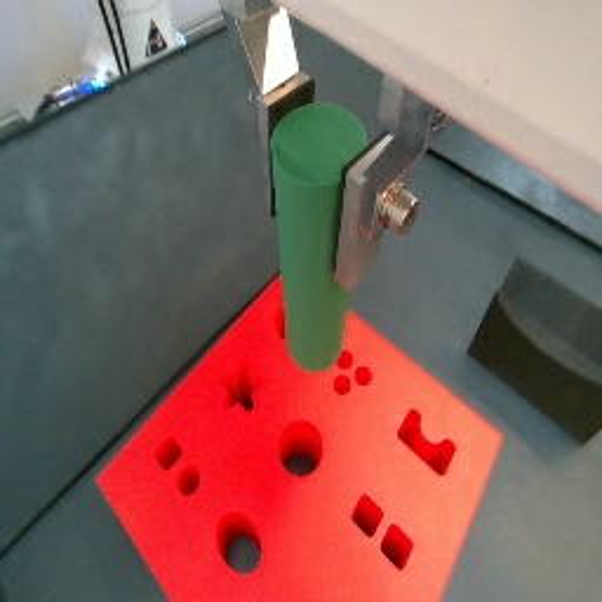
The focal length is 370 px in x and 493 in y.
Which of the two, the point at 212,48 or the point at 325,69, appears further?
the point at 325,69

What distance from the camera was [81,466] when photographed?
326 millimetres

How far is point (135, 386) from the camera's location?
35.4 cm

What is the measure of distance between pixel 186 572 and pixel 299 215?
215 millimetres

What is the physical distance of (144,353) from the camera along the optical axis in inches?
14.15

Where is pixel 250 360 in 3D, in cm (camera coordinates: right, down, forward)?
(-3.9, 3.9, 33.2)

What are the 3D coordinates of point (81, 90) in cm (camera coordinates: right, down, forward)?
(-31.6, -23.7, 54.1)

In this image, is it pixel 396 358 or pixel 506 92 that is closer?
pixel 506 92

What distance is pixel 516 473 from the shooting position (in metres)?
0.33

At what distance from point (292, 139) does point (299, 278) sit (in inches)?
1.61

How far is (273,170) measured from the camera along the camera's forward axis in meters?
0.13

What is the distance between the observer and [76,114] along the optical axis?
331 mm

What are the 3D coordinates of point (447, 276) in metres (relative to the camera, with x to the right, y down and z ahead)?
(0.189, -0.025, 0.451)

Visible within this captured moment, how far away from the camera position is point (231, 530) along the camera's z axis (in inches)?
11.32

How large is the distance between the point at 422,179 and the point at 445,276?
14.8 cm

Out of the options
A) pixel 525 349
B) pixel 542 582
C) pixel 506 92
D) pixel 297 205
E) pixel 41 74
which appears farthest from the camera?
pixel 41 74

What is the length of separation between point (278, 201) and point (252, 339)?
221 mm

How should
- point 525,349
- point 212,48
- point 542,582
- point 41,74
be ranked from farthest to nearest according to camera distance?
point 41,74 → point 212,48 → point 525,349 → point 542,582

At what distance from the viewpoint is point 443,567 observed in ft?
0.82

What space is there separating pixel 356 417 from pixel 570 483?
204 mm

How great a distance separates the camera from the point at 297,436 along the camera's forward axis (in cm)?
31.4

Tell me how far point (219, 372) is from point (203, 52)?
0.861 feet
